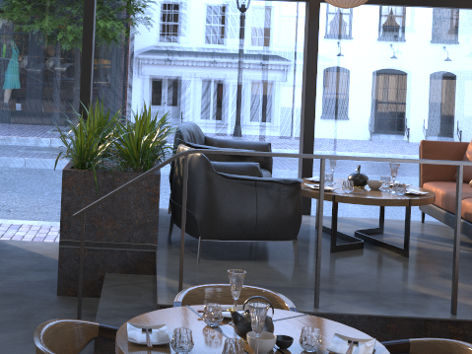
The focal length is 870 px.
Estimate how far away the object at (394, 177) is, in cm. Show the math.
Endpoints: (396, 162), (394, 191)
True size ≈ 21.4 cm
Size in pixels = sqrt((396 - 394)^2 + (191 - 162)^2) = 29 px
Distance from the camera = focal length * true size / size in pixels = 870 * 21.4 / 29 = 642.0 cm
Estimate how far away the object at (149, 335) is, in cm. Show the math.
Endpoints: (126, 333), (170, 336)
True size ≈ 17.7 cm
Size in pixels = sqrt((170 - 126)^2 + (336 - 333)^2) = 44 px
Distance from the camera = focal length * true size / size in pixels = 870 * 17.7 / 44 = 350.0 cm
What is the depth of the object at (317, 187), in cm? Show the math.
Endpoints: (302, 187), (335, 187)
True size ≈ 24.8 cm
Size in pixels = 335 - 302 = 33 px
Distance from the camera = focal length * true size / size in pixels = 870 * 24.8 / 33 = 653.8 cm
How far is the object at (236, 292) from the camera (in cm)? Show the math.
Endpoints: (232, 269), (236, 310)
True size ≈ 18.0 cm
Size in pixels = sqrt((236 - 232)^2 + (310 - 269)^2) = 41 px
Distance from the camera = focal length * true size / size in pixels = 870 * 18.0 / 41 = 382.0 cm
